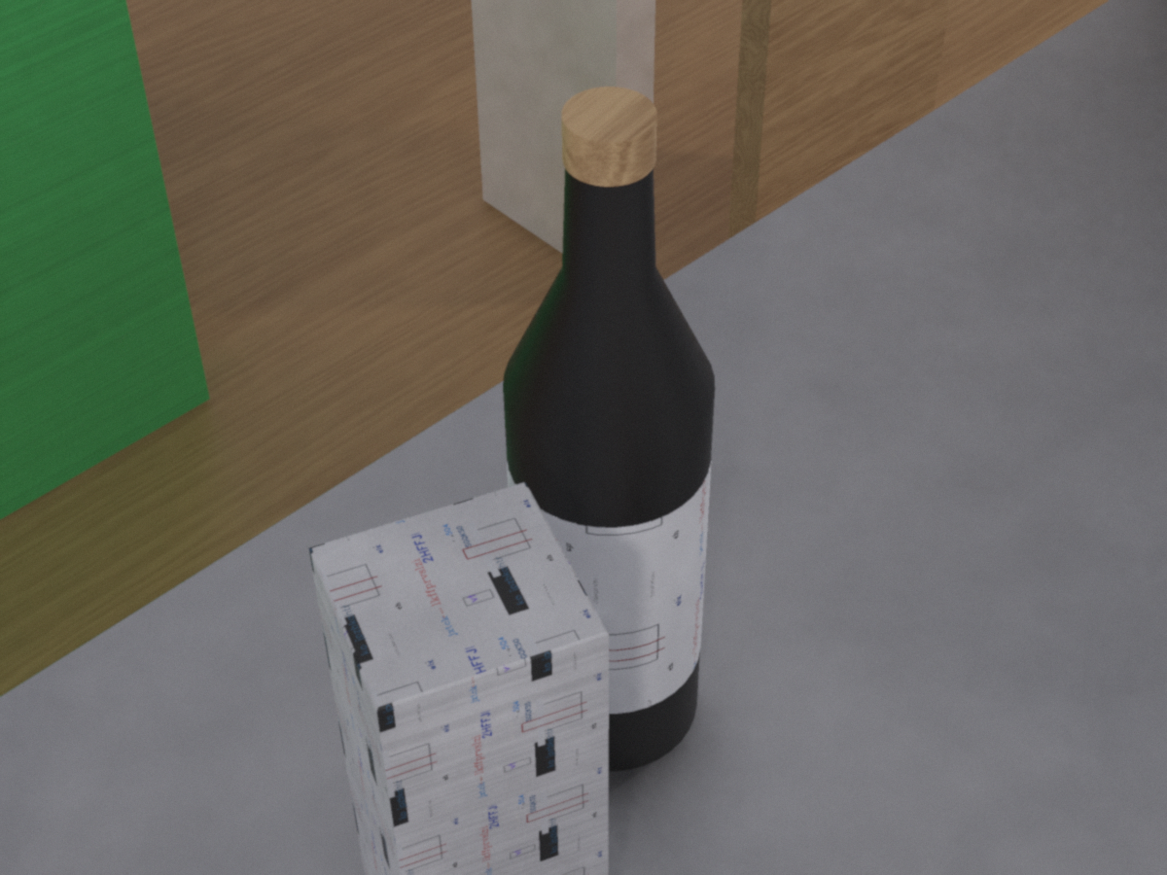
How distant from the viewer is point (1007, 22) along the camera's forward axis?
271.7 cm

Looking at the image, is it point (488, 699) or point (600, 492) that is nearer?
point (488, 699)

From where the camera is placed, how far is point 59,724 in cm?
78.2

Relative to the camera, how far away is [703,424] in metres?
0.647

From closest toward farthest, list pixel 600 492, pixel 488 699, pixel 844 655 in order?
pixel 488 699 → pixel 600 492 → pixel 844 655

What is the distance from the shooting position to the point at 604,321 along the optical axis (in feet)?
2.011

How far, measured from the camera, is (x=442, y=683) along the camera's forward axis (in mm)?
549

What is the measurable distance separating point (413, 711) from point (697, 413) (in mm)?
157

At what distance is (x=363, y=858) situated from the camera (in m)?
0.713

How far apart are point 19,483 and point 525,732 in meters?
1.554

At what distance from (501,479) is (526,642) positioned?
0.325m

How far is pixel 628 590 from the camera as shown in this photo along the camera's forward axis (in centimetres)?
68.2

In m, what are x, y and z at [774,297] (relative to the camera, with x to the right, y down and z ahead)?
(0.101, -0.074, 0.974)

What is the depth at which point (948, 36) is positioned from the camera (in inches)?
106.01

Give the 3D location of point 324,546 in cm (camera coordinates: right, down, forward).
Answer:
(-8.3, 3.5, 58.8)

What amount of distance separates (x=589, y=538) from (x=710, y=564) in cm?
19.1

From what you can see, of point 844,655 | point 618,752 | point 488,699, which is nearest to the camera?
point 488,699

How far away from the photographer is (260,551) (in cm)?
85.0

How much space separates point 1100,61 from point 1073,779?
0.538m

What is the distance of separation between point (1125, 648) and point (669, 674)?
0.217 meters

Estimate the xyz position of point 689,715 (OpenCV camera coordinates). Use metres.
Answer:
(0.044, 0.116, 0.768)

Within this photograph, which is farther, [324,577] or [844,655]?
[844,655]

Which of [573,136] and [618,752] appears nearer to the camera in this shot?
[573,136]
